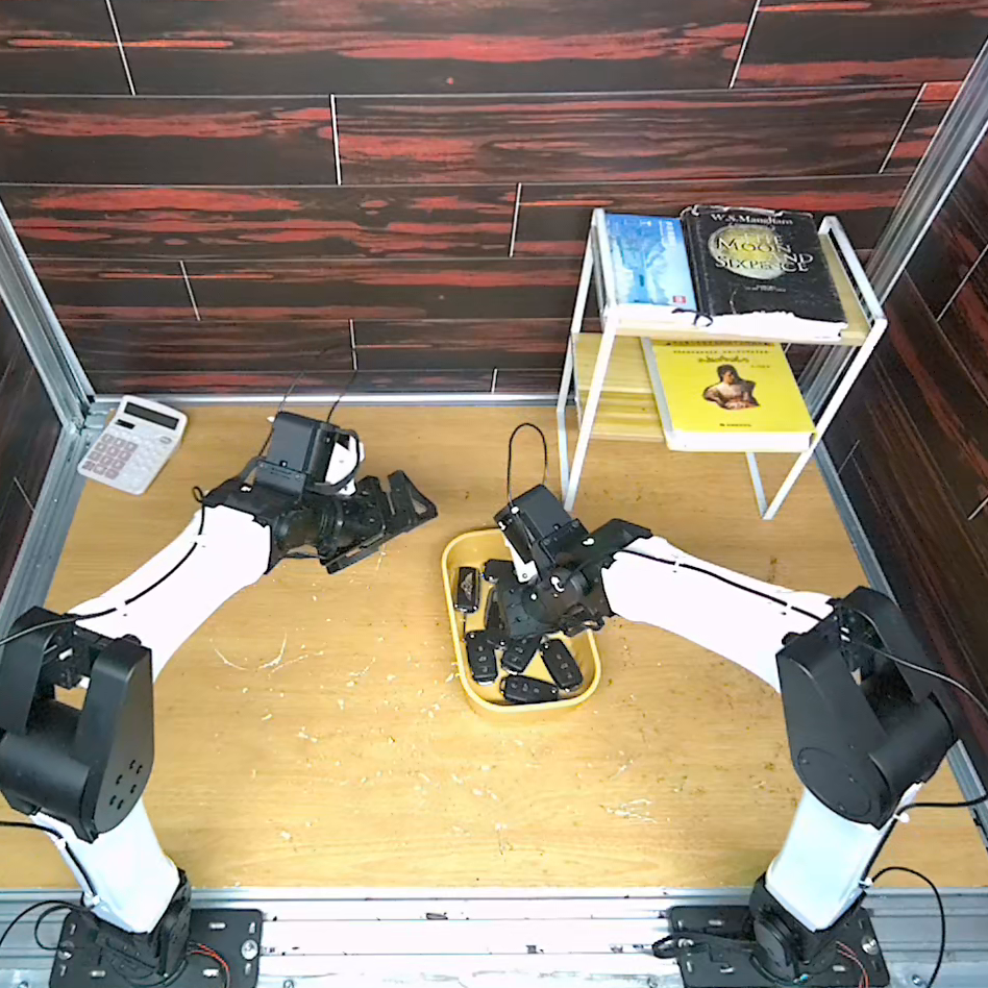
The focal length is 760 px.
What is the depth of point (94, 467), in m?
1.133
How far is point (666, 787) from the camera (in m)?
0.857
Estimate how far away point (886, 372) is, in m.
1.073
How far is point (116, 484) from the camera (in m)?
1.124
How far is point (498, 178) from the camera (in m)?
0.952
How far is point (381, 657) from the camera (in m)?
0.958
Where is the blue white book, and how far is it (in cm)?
(648, 267), 89.1 cm
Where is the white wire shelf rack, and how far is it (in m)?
(734, 335), 0.839 m
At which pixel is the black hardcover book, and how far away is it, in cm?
(741, 260), 89.0 cm
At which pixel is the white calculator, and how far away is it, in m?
(139, 444), 1.151 m
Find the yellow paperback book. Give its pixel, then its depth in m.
(711, 394), 0.972 m
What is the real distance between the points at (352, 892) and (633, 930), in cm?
29.0
